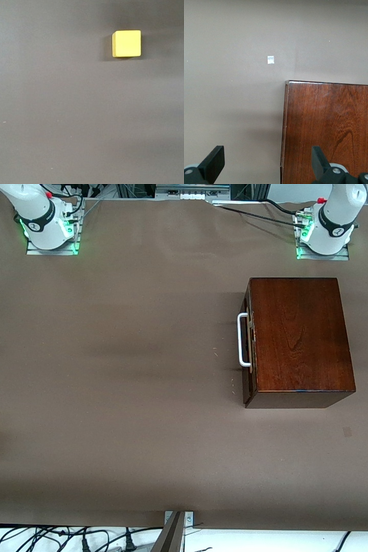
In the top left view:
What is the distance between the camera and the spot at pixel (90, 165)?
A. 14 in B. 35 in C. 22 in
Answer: C.
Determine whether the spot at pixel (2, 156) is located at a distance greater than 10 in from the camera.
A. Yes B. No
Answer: A.
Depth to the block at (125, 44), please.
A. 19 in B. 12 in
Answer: A.
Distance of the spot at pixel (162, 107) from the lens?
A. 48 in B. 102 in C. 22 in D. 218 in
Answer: C.
